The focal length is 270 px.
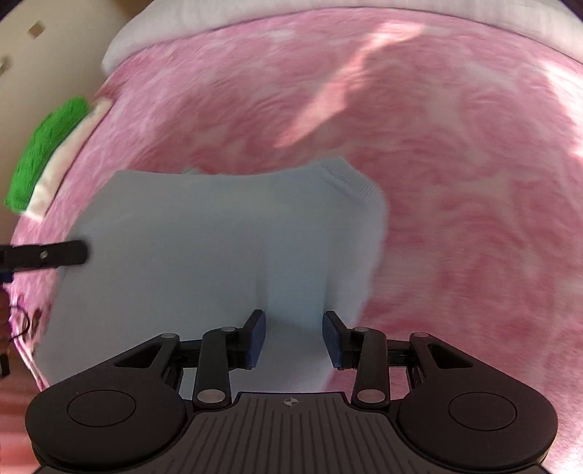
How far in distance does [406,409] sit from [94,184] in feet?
1.73

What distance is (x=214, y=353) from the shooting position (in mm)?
81

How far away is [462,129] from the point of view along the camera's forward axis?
0.758ft

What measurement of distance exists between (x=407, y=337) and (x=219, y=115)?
0.36 m

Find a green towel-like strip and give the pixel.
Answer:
(47,145)

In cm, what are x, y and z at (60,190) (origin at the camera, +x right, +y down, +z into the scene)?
(-48.9, -13.0, 43.1)

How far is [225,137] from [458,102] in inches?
11.72

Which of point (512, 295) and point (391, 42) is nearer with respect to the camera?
point (512, 295)

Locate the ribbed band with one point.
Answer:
(349,180)

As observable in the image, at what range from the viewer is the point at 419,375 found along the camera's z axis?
0.07 metres

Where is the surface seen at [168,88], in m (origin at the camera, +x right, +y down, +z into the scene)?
(-0.233, -0.325, 0.437)

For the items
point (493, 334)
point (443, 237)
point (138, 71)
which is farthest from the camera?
point (138, 71)

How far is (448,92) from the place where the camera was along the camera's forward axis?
25.0 cm

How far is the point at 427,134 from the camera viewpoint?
0.796 ft

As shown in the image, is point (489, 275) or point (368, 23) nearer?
point (489, 275)

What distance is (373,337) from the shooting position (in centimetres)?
8.9

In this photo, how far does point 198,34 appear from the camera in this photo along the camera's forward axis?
1.583 ft

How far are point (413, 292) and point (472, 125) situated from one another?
206 millimetres

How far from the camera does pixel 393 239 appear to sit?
21.9 centimetres
